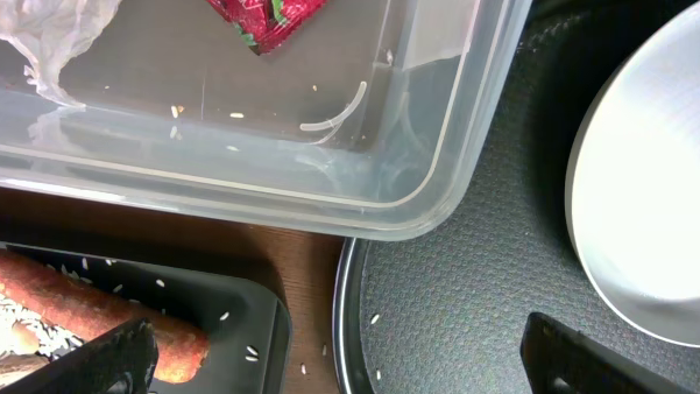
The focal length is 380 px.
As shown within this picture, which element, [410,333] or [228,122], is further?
[410,333]

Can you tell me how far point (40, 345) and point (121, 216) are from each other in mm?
86

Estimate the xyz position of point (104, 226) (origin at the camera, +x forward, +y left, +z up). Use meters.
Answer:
(0.196, 0.130, -0.016)

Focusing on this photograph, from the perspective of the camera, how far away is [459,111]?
9.6cm

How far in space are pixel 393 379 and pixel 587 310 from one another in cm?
12.3

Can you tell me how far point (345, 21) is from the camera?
0.596 ft

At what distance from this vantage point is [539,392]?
0.09 m

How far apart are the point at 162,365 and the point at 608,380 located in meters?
0.19

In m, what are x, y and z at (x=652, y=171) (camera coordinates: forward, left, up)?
(0.207, -0.164, 0.014)

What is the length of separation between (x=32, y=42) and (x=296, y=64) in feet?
0.36

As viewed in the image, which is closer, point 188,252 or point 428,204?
point 428,204

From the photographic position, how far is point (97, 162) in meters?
0.18

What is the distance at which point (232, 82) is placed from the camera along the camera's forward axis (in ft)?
0.60

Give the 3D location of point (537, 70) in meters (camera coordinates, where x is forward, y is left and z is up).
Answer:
(0.195, -0.096, 0.065)

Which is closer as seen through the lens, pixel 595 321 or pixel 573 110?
pixel 573 110

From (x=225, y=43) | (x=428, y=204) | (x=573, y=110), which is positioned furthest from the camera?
(x=573, y=110)

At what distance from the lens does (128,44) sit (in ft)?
0.58

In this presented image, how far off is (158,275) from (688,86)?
295 mm

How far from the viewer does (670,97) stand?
19.8cm

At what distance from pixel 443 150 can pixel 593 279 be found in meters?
0.15

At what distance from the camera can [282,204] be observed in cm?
10.3

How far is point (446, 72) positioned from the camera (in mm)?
105

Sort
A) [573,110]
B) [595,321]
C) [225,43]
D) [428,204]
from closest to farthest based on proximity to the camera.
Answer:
[428,204]
[225,43]
[573,110]
[595,321]
